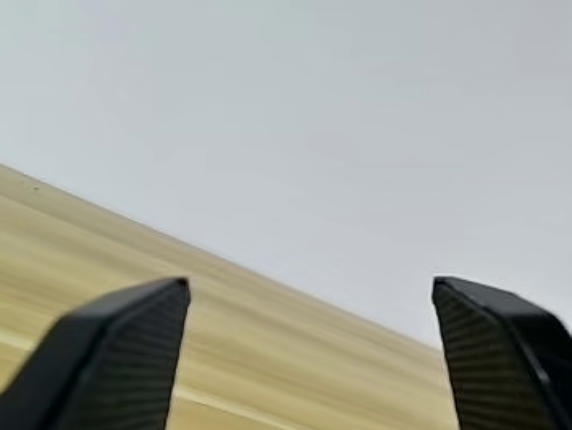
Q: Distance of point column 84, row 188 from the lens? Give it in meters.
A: approx. 0.53 meters
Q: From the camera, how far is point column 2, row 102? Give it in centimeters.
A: approx. 50 centimeters
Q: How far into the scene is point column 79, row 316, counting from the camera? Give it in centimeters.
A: approx. 7 centimeters
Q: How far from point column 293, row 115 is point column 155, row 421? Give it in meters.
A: approx. 0.51 meters
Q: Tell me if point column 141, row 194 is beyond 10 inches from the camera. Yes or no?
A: yes
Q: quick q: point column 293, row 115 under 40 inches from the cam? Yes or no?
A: yes
